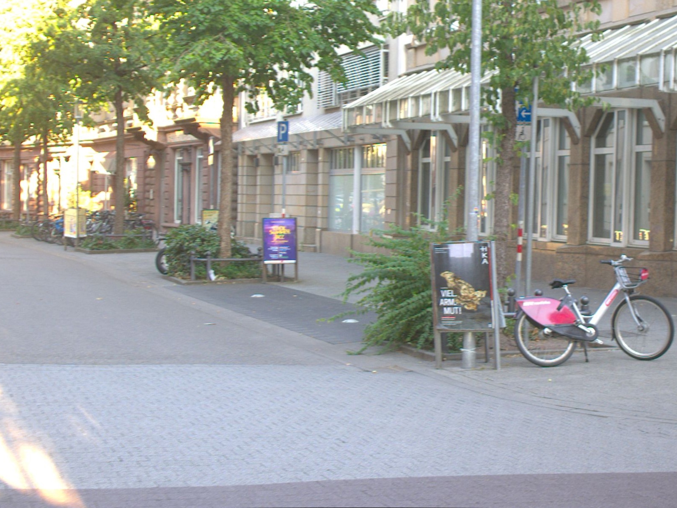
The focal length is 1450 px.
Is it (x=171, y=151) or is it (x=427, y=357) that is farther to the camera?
(x=171, y=151)

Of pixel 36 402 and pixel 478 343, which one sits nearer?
pixel 36 402

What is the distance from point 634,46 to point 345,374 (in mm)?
9485

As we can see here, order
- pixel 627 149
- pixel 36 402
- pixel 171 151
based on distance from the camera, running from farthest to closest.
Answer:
pixel 171 151
pixel 627 149
pixel 36 402

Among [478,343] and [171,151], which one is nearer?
[478,343]

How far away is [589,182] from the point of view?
25127 mm

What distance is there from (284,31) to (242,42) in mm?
1383

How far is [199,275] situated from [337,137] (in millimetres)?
12066

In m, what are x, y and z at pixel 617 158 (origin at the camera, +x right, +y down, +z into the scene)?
(4.85, -1.64, 25.11)

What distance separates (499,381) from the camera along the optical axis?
13498 millimetres

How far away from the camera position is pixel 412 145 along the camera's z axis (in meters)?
33.9

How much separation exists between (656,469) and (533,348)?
534 centimetres

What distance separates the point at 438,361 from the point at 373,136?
72.7 ft

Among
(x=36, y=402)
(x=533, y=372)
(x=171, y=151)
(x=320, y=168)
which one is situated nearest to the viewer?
(x=36, y=402)

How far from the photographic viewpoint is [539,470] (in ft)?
28.5

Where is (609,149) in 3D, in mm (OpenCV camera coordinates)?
(4666, -1784, 24949)

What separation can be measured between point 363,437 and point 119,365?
4.90m

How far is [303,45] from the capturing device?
2724 cm

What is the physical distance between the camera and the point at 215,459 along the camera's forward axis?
346 inches

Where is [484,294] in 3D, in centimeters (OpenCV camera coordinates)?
(144, 40, 1423)

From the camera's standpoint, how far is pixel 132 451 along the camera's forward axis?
898cm

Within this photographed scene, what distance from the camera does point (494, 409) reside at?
1165 centimetres

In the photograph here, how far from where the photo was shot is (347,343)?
17.2m
